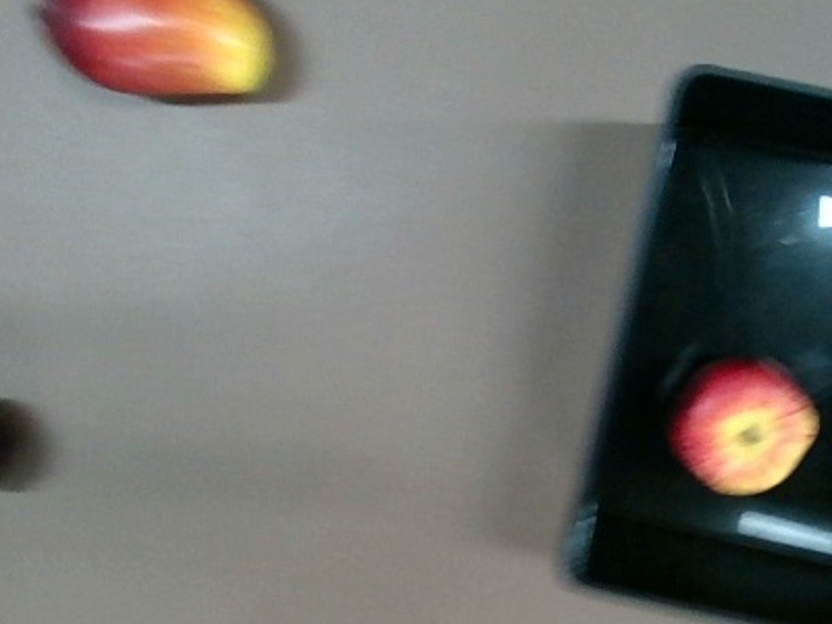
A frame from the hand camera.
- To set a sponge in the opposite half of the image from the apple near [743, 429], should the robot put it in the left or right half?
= left
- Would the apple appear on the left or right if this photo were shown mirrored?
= left
